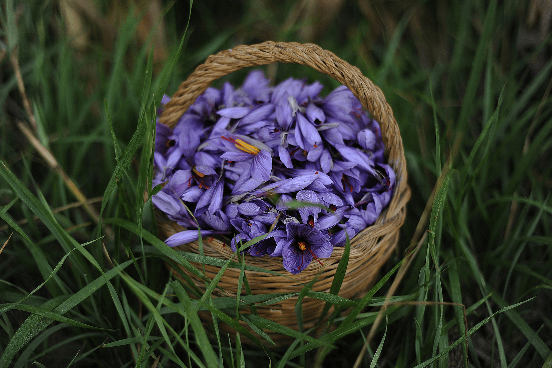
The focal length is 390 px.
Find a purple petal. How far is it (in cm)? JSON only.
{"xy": [294, 184], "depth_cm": 29.2}
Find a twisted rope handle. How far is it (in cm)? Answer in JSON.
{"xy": [316, 63], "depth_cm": 30.0}
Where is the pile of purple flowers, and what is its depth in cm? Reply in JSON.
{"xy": [273, 170], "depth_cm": 31.7}
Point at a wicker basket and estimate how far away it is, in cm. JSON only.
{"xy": [362, 242], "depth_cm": 30.1}
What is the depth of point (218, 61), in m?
0.316
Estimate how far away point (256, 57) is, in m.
0.310
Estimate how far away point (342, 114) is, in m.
0.338
